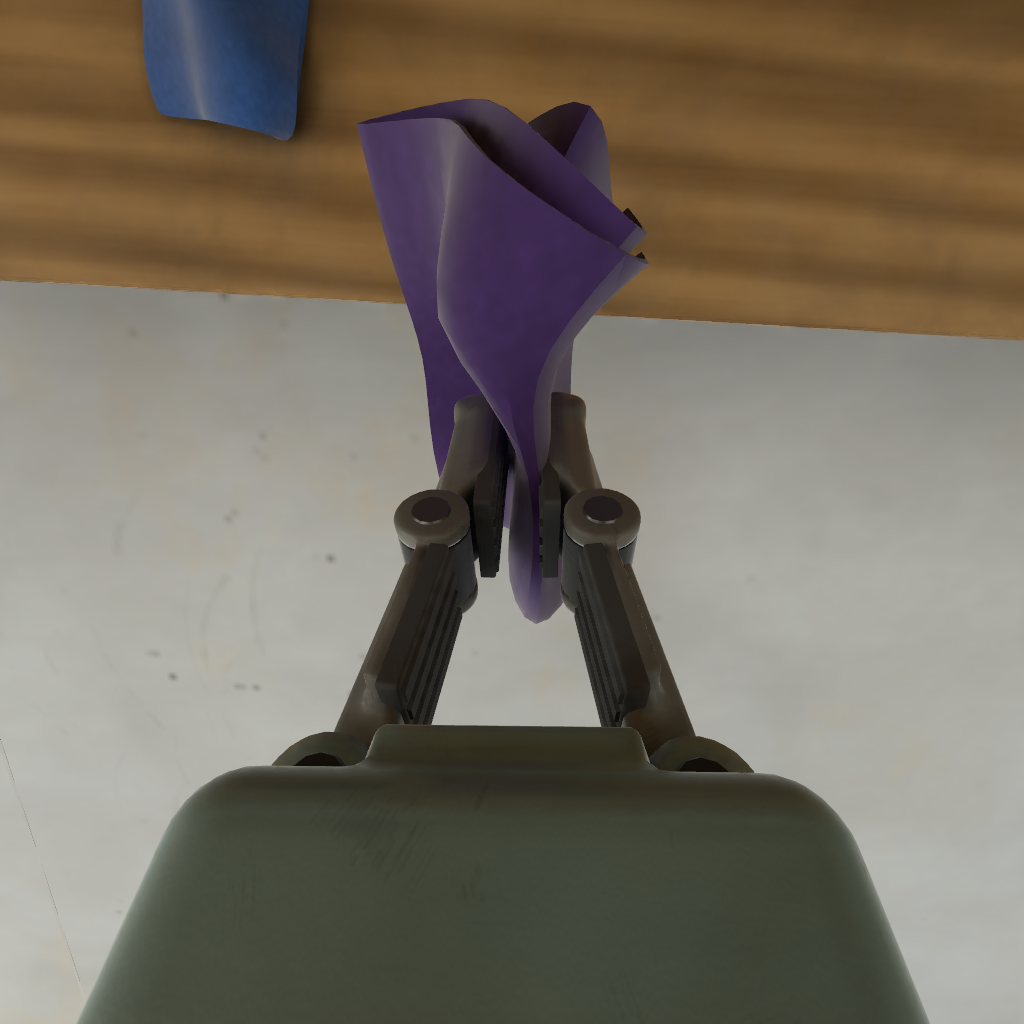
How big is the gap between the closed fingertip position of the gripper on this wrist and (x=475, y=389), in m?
0.031

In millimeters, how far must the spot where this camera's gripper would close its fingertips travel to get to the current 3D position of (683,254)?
300

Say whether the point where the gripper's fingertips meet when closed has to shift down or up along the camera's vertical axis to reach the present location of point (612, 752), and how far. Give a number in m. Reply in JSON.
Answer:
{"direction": "down", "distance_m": 0.040}

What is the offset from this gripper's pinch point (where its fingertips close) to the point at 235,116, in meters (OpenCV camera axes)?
(-0.164, -0.219, 0.171)

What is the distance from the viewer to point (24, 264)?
37.5cm

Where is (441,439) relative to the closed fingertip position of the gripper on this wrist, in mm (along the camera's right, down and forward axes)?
(-24, -9, 25)

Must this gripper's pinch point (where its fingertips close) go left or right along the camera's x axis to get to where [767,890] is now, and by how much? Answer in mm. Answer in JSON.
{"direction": "right", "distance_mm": 20}

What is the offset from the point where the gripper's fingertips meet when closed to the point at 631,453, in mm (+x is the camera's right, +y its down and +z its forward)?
(155, -64, 553)

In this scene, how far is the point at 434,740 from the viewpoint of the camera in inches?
2.41

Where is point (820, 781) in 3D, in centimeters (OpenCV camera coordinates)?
(50.4, 44.0, 85.4)

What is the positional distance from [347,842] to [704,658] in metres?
0.820

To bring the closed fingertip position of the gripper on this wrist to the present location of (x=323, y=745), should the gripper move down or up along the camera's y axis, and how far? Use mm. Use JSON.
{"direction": "down", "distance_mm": 44}

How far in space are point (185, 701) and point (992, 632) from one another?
1231 millimetres

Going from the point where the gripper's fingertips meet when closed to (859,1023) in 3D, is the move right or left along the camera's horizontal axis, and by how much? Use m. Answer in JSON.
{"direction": "right", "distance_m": 0.024}

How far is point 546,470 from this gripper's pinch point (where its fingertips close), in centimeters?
2.3

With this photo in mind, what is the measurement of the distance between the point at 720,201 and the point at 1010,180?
185 mm

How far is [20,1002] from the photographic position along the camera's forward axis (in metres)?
1.118

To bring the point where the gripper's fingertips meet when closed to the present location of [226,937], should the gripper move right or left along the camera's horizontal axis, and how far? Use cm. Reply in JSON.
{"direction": "left", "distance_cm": 2.6}

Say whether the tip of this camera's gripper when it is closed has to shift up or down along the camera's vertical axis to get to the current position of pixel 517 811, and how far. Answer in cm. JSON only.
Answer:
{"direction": "down", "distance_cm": 4.2}

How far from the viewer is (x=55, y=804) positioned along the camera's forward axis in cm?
92.7
